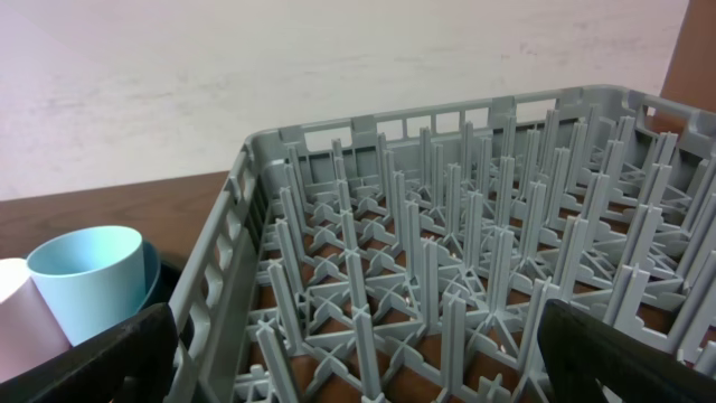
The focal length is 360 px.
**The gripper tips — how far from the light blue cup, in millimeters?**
262 millimeters

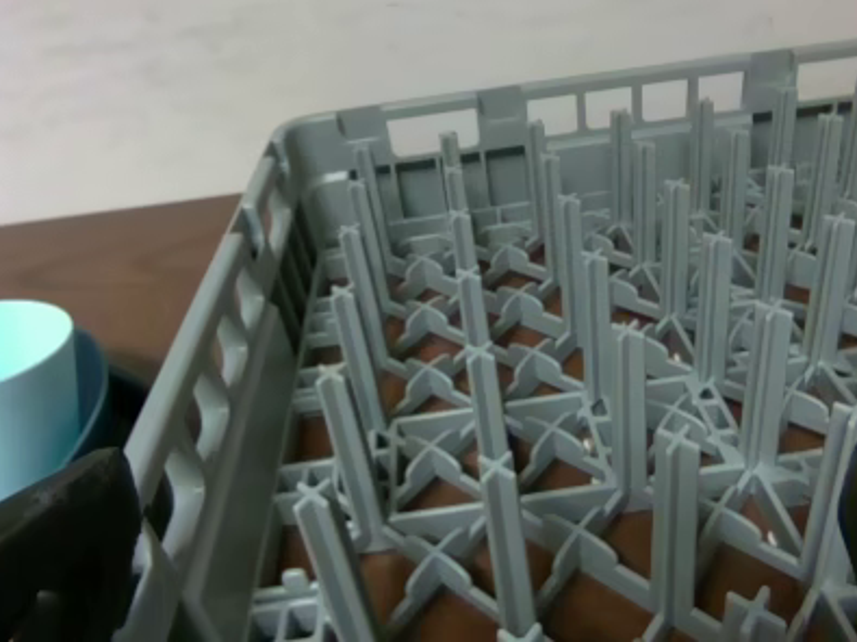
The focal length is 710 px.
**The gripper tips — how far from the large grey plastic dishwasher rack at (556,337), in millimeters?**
294 millimeters

